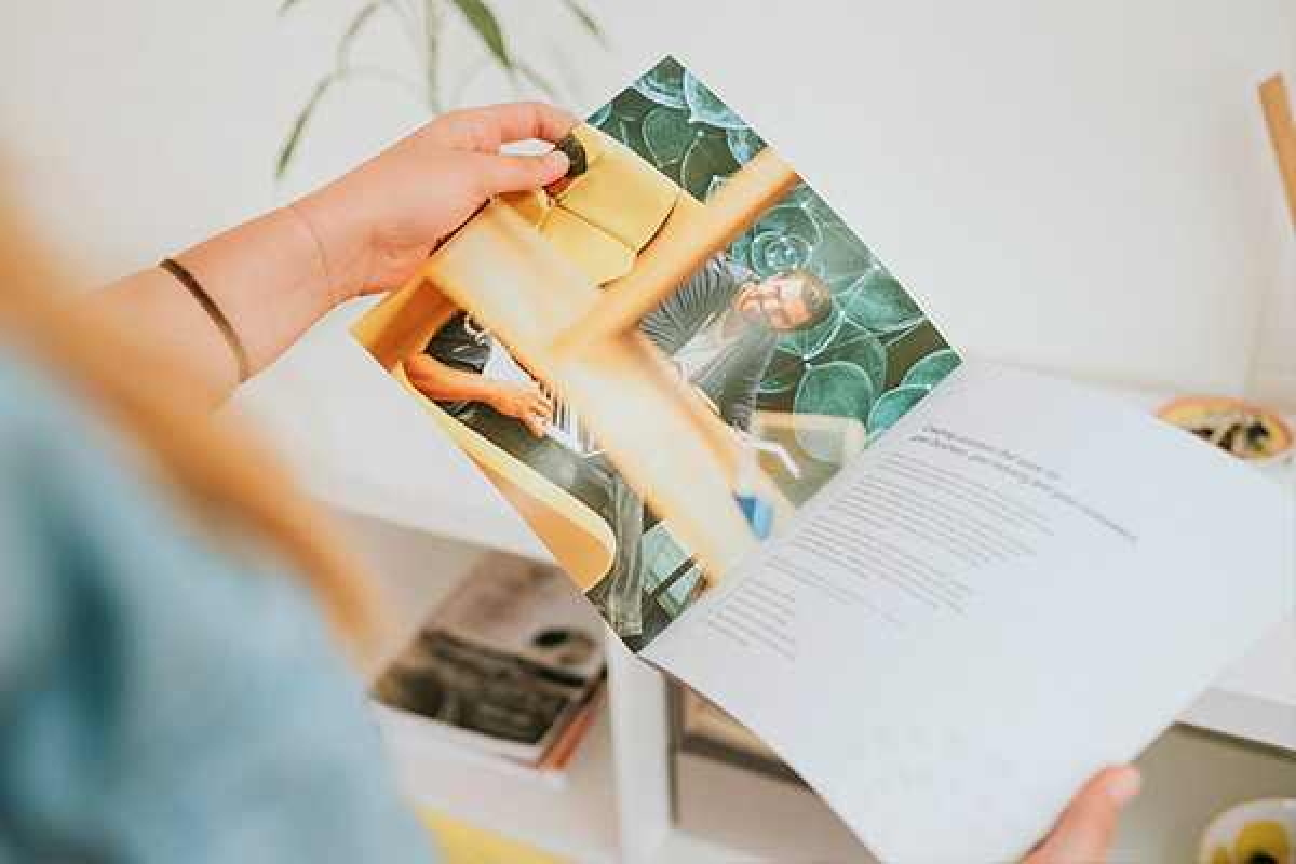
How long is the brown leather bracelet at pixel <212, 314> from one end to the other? about 6.2 cm
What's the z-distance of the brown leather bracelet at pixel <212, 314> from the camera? about 71.2 cm
